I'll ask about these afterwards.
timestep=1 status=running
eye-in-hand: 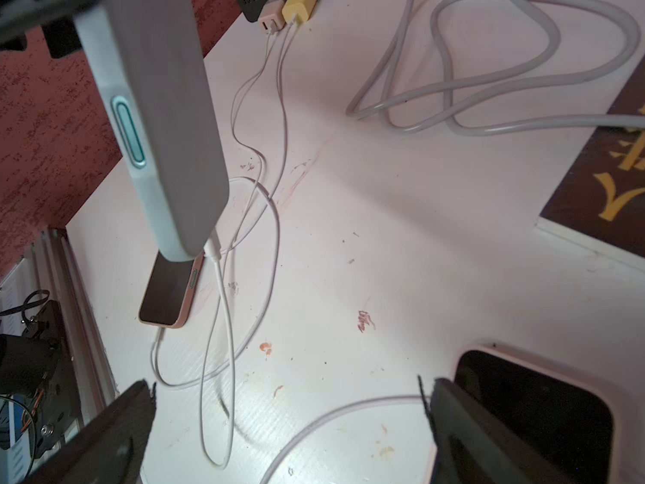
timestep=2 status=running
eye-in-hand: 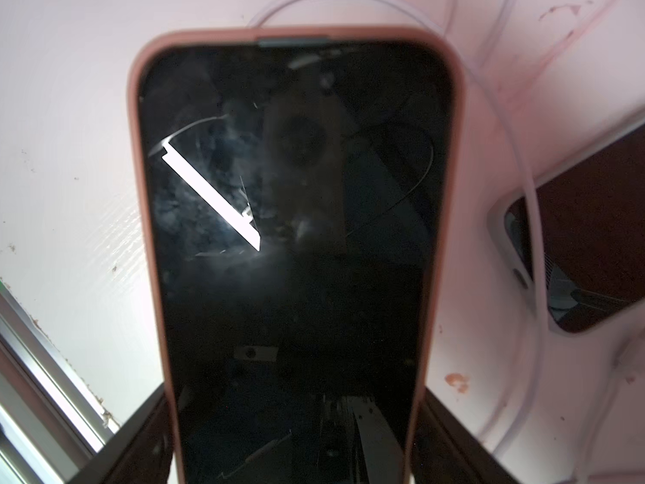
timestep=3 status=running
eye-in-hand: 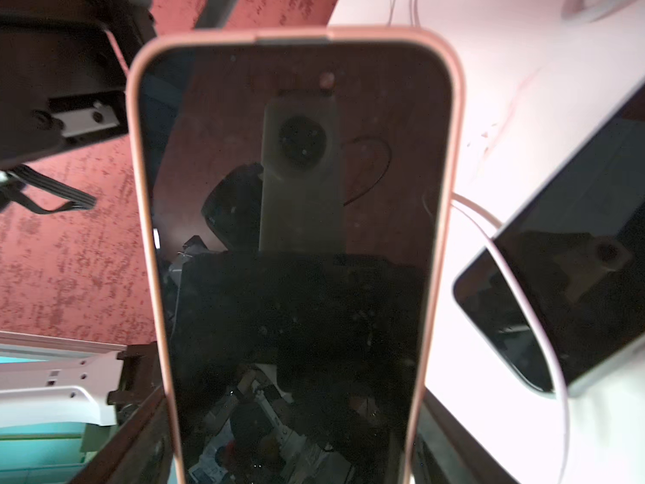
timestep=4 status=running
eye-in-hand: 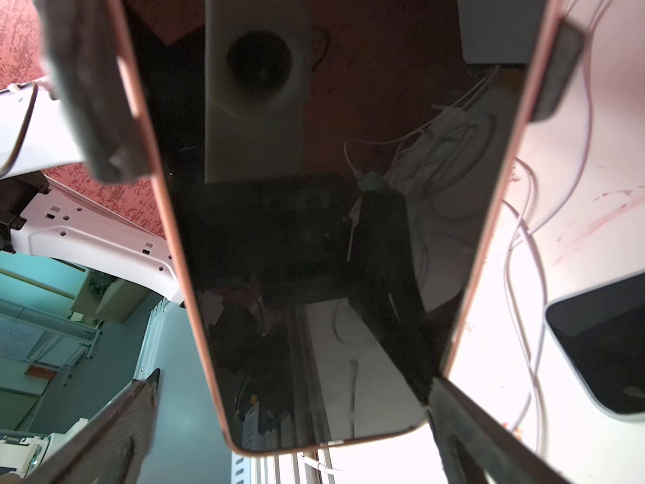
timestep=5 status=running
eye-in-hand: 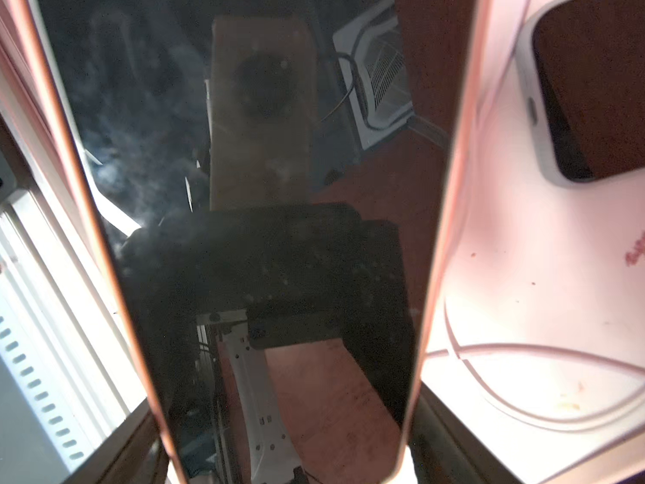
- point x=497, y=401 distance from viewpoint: 17.4 cm
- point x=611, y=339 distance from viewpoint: 16.1 cm
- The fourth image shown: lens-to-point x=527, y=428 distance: 22.7 cm
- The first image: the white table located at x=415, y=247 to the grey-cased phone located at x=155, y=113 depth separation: 16.2 cm
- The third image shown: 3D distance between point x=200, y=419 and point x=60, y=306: 70.6 cm
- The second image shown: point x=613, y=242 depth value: 16.0 cm
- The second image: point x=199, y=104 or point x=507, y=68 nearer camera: point x=199, y=104
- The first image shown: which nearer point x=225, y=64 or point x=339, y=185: point x=339, y=185
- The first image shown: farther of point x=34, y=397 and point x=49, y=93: point x=49, y=93
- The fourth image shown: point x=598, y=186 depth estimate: 26.5 cm
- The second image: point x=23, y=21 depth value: 13.4 cm
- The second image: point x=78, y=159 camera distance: 14.2 cm
